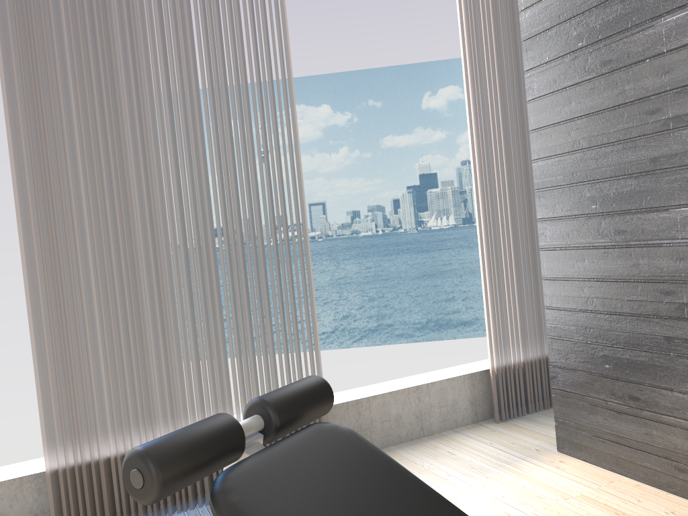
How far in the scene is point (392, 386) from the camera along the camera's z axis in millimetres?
2943

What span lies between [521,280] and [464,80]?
3.49 ft

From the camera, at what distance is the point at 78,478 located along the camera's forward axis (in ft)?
7.17

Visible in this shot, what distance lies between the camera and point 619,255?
220 cm

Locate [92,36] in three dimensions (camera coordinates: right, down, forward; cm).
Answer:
(-95, -83, 224)

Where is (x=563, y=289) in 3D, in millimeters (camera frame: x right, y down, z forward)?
(908, 132, 2466)

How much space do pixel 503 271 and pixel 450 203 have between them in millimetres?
28899

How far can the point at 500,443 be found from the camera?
9.05ft

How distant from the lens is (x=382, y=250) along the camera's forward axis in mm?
31759

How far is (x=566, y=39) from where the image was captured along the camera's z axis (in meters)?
2.32

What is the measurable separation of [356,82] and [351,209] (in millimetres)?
6703

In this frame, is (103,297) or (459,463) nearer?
(103,297)

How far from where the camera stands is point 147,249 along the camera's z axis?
2335mm

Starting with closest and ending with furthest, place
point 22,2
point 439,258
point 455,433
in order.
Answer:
point 22,2, point 455,433, point 439,258

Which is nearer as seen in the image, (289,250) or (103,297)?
(103,297)

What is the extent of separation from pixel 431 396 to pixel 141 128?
71.6 inches

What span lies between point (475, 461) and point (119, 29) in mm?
2274

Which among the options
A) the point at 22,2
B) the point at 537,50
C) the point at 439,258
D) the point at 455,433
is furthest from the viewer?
the point at 439,258

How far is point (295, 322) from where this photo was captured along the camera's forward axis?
2.56 m

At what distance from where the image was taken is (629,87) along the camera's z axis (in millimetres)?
2093

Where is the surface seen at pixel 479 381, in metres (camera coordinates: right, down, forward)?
(0.70, 0.64, 3.08)

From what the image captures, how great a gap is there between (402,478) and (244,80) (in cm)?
192

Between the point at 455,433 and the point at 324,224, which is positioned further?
the point at 324,224
